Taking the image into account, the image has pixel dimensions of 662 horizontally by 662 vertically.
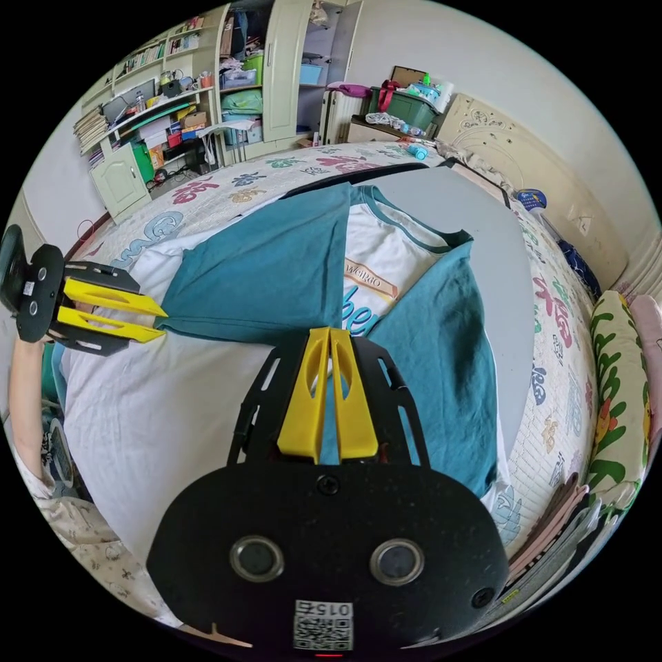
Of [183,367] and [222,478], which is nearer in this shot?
[222,478]

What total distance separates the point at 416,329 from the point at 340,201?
11.27 inches

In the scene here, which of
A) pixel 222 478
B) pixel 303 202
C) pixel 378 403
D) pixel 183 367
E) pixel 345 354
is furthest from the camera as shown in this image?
pixel 303 202

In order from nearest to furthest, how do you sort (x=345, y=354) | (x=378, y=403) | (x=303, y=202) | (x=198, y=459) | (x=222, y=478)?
(x=222, y=478)
(x=378, y=403)
(x=345, y=354)
(x=198, y=459)
(x=303, y=202)

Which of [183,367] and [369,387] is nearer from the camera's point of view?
[369,387]

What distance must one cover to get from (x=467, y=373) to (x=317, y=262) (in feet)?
0.776

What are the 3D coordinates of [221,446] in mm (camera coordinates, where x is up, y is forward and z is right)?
(-105, 153, -103)

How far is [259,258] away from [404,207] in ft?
1.151

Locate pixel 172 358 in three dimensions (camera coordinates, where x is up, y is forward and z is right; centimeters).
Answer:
(-2.5, 18.1, -18.0)

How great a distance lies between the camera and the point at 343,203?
0.324m

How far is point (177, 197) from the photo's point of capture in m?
0.351

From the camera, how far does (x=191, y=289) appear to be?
0.701 feet

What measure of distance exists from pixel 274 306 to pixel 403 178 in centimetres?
60.2

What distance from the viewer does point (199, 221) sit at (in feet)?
0.984

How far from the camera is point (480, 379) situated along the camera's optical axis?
0.622 feet

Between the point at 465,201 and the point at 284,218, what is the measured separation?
26.03 inches

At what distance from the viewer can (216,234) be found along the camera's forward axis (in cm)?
25.9

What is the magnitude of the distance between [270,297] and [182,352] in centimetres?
12.3

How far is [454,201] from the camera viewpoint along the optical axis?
0.463m

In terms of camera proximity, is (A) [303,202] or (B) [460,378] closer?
(B) [460,378]

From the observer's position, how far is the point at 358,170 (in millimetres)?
484

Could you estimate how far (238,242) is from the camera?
0.836ft

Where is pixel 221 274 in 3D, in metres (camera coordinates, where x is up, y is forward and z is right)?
(0.081, 0.227, -0.142)
